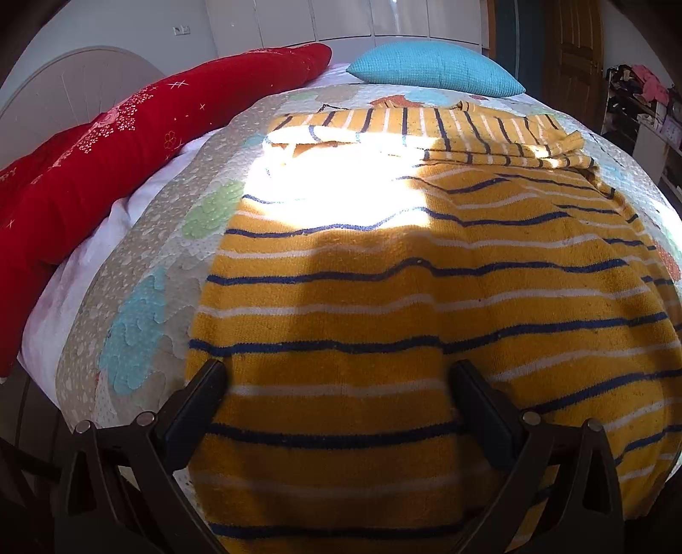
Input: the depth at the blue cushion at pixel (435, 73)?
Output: I'd say 0.416 meters.
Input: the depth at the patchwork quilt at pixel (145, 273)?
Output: I'd say 0.167 meters.
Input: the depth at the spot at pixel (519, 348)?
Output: I'd say 0.091 meters.
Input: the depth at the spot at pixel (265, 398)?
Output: I'd say 0.094 meters.
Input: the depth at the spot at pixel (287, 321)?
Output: I'd say 0.117 meters.
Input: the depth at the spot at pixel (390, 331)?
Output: I'd say 0.107 meters.
